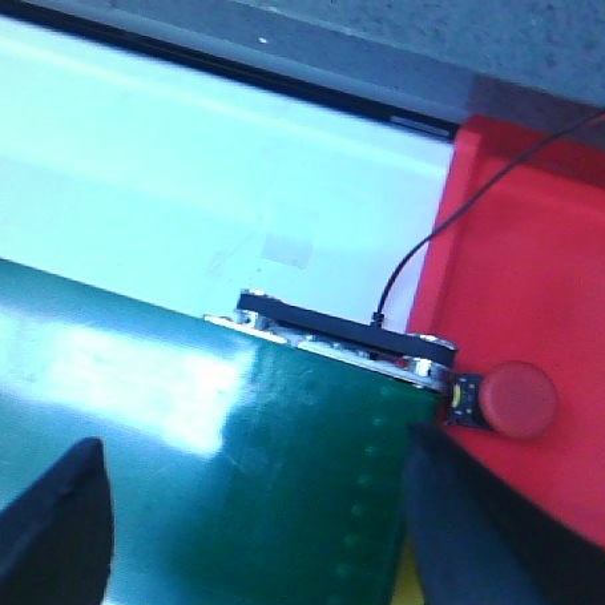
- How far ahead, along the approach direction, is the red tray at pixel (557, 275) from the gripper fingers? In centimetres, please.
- 29.4 cm.
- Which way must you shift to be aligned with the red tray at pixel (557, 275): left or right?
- Right.
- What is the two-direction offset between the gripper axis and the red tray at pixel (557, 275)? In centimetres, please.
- Right: 18.6 cm / down: 5.7 cm.
